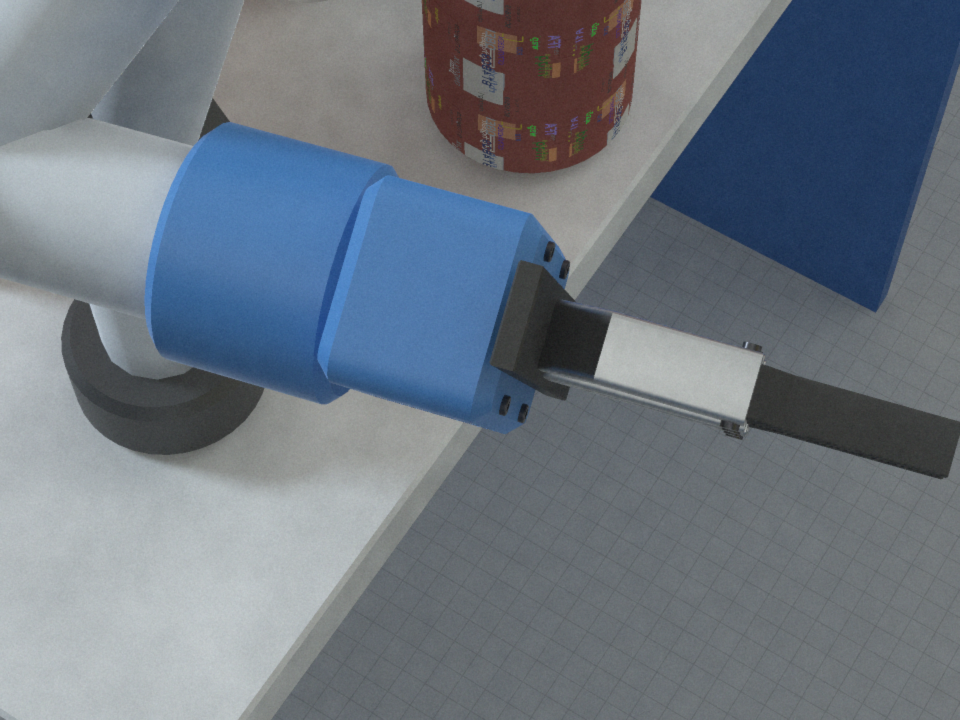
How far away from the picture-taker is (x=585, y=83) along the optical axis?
812 millimetres

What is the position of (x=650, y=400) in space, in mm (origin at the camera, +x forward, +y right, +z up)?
(485, 40, -10)

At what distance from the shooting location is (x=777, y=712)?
1.500 metres

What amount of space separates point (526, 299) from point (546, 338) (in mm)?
32

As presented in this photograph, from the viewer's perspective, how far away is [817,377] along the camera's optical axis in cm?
163.8

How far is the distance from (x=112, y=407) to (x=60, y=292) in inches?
10.24

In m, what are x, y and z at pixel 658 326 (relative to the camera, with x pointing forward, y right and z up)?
(0.466, 0.040, 0.008)

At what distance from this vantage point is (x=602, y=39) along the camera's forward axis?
79.4cm

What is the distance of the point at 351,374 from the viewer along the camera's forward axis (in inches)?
18.52

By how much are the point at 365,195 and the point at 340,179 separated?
16mm

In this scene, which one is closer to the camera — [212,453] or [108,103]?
[108,103]

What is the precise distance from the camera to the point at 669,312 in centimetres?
166.9

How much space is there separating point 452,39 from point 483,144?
0.194ft

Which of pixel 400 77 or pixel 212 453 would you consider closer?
pixel 212 453

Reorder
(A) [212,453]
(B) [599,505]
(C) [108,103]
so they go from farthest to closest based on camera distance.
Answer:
(B) [599,505] → (A) [212,453] → (C) [108,103]

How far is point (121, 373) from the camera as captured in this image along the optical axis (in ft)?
2.544

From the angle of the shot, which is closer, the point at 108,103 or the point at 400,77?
the point at 108,103

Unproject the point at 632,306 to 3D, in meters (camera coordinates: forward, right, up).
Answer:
(1.672, 0.123, 0.043)

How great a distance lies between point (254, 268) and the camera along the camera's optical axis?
1.576ft

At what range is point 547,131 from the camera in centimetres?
83.1

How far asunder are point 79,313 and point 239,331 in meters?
0.317

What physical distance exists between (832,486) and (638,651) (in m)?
0.205

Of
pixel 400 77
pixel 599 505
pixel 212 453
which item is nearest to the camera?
pixel 212 453
